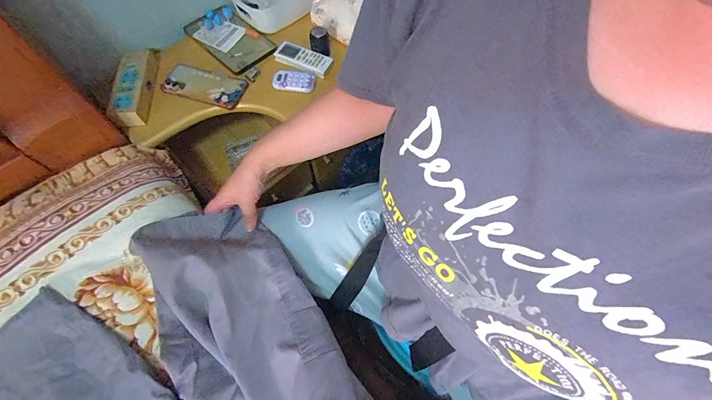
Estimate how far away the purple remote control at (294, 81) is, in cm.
67.2
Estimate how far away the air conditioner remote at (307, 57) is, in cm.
69.0
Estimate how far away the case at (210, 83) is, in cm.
66.6
